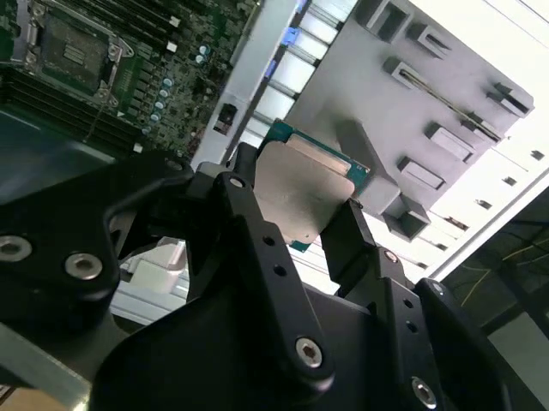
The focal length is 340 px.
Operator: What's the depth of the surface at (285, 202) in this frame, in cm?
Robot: around 14.4cm
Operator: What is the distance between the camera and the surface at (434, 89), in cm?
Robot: around 35.2cm
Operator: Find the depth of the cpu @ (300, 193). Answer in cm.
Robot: around 14.2cm
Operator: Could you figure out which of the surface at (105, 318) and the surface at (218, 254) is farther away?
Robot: the surface at (218, 254)
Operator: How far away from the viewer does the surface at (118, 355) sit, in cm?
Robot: around 5.6cm
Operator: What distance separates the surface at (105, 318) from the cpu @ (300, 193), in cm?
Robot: around 9.4cm
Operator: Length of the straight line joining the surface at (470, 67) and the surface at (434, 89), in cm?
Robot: around 3.8cm
